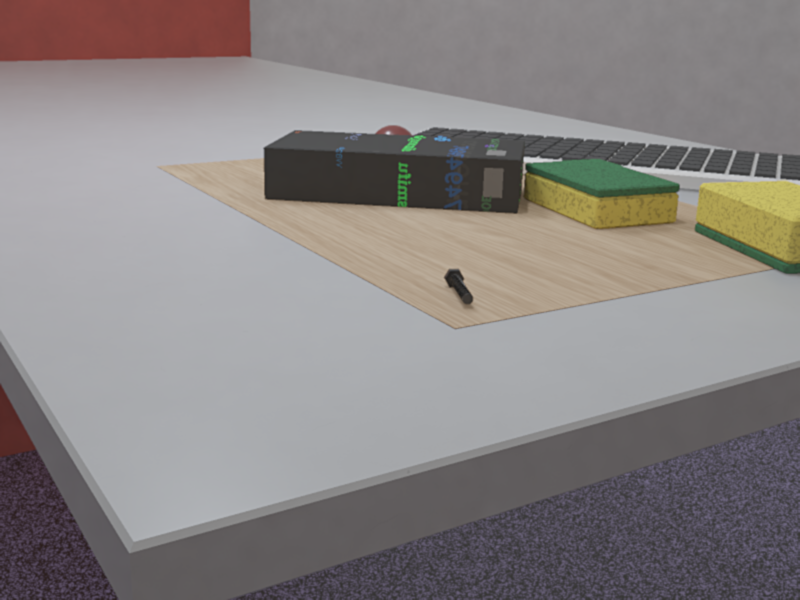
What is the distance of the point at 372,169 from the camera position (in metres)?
0.684

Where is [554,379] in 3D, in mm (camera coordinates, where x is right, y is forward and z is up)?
(63, 397, -33)

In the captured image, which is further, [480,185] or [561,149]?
[561,149]

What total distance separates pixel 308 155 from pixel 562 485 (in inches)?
15.32

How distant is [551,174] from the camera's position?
683 millimetres

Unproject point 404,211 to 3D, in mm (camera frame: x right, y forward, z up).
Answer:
(3, 678, 62)

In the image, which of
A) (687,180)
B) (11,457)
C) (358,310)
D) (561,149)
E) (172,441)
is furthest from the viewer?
(11,457)

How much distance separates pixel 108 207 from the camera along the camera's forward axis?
2.206 feet

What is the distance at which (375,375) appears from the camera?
0.397 m

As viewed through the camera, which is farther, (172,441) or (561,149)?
(561,149)

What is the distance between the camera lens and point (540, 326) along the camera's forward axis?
0.459 metres

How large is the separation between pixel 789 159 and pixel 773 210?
0.294 m

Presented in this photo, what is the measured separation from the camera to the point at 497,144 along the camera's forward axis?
725 millimetres

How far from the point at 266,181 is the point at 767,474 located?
5.126 feet

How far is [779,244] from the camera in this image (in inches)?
21.77

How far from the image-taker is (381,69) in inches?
129.14

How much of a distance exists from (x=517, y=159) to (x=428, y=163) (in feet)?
0.202

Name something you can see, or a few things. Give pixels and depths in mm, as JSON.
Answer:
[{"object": "sponge", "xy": [753, 220], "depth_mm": 576}, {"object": "box", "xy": [395, 171], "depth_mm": 682}]
